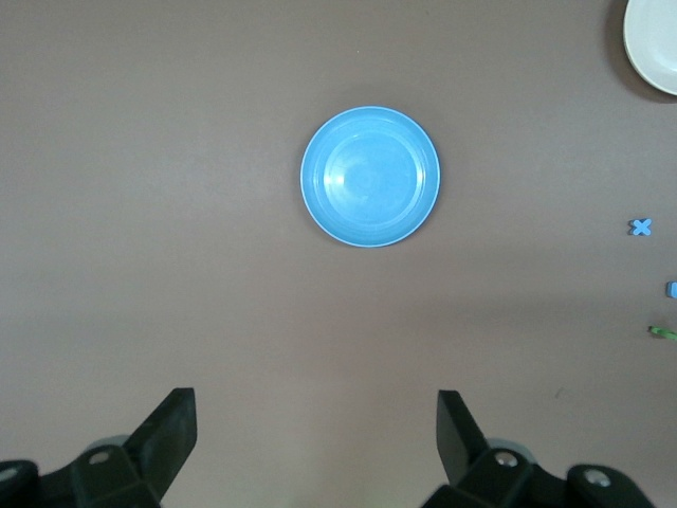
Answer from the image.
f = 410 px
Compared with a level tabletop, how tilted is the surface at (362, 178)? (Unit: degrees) about 2°
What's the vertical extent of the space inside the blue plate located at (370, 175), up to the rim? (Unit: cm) about 2 cm
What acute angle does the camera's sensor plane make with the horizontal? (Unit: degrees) about 7°
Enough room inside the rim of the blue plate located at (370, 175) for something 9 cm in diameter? yes
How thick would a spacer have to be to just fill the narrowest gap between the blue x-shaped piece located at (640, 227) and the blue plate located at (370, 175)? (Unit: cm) about 29 cm
